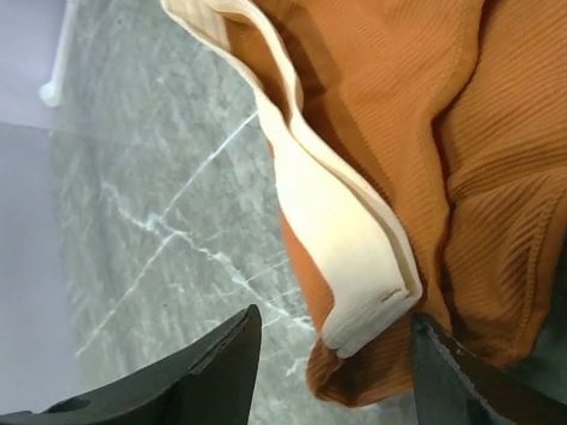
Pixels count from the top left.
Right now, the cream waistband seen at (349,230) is 31mm from the gripper tips.
